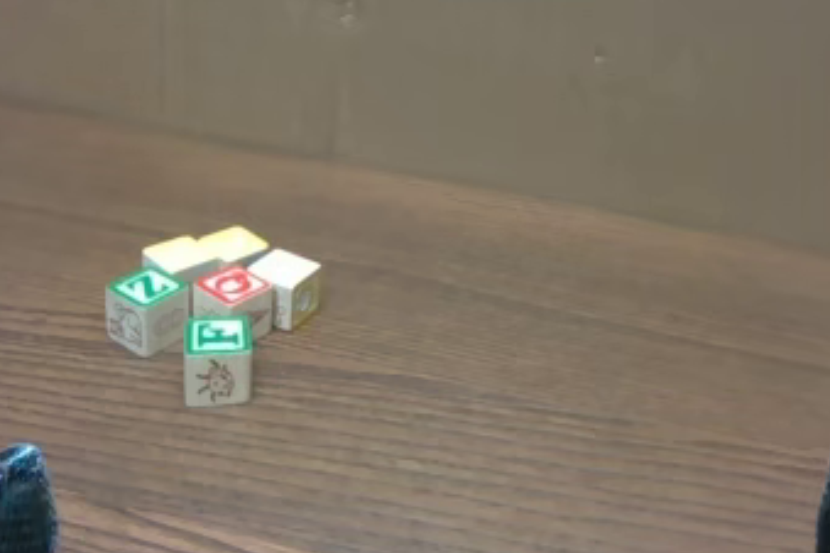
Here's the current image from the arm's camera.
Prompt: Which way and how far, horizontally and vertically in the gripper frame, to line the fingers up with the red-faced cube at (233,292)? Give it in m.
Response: 0.103 m left, 0.142 m down.

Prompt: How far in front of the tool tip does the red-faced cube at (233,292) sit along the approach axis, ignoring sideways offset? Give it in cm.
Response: Approximately 27.9 cm.

